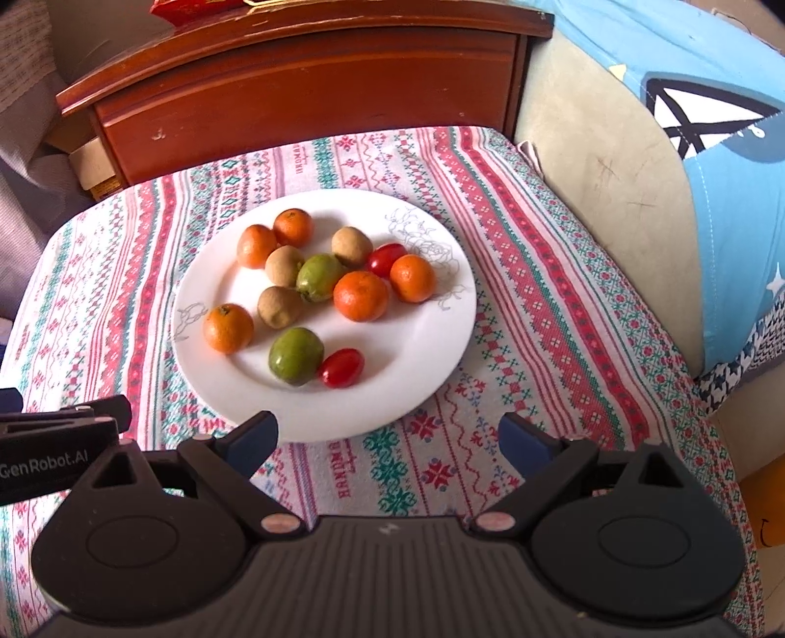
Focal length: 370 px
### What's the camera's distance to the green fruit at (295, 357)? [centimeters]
18.9cm.

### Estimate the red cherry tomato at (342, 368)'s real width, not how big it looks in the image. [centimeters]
2.6cm.

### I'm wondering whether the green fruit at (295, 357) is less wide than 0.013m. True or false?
False.

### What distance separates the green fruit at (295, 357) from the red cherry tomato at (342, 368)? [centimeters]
2.6cm.

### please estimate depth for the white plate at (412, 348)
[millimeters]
217mm.

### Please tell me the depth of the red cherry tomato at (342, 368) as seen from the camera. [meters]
0.196m.

